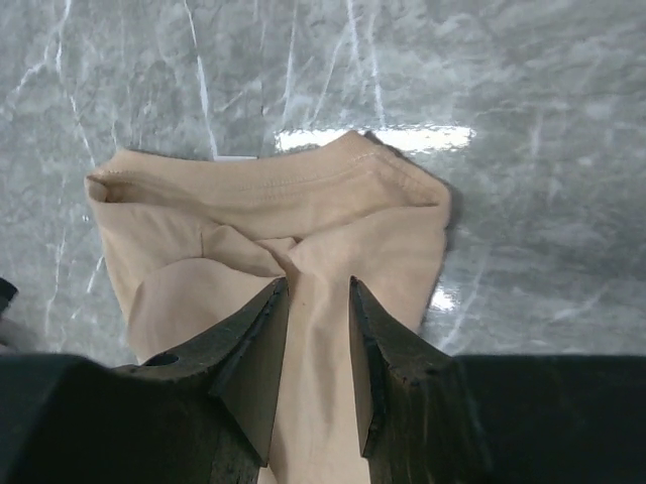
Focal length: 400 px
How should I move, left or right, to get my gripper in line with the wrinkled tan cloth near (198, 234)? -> left
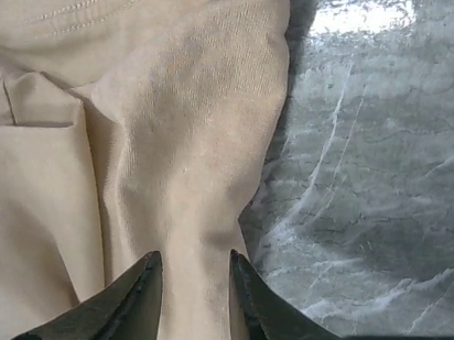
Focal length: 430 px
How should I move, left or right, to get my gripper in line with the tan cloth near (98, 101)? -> left
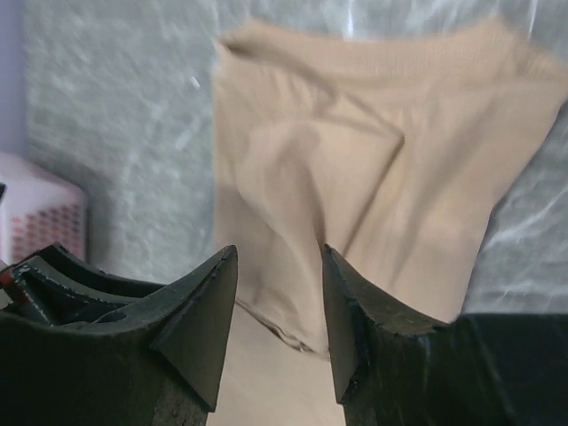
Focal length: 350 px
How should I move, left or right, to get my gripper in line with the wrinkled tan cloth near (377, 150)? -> right
